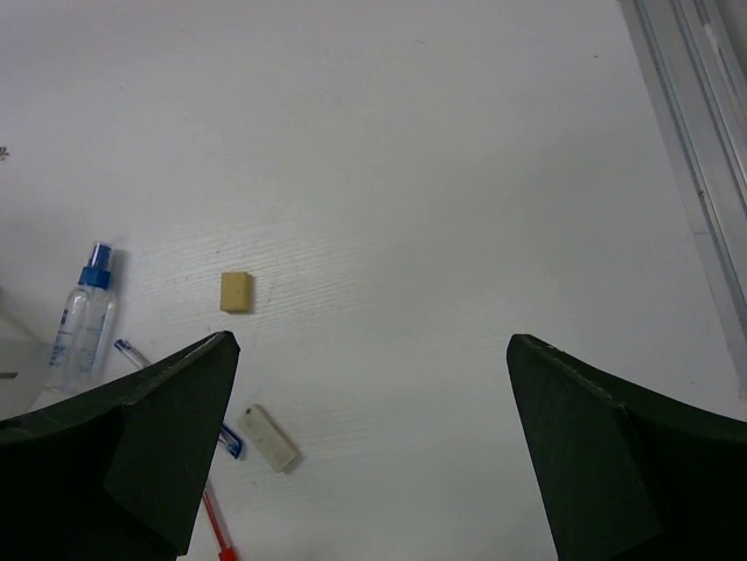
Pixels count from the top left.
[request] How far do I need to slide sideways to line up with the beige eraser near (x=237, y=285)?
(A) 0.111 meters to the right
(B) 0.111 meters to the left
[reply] B
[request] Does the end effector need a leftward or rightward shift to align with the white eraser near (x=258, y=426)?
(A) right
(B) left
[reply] B
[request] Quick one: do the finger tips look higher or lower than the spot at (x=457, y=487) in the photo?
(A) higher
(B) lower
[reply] A
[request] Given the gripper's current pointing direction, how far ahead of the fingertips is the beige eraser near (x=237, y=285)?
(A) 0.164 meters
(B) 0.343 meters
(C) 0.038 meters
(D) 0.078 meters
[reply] A
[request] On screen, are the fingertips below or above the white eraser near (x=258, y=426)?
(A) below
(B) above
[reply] B
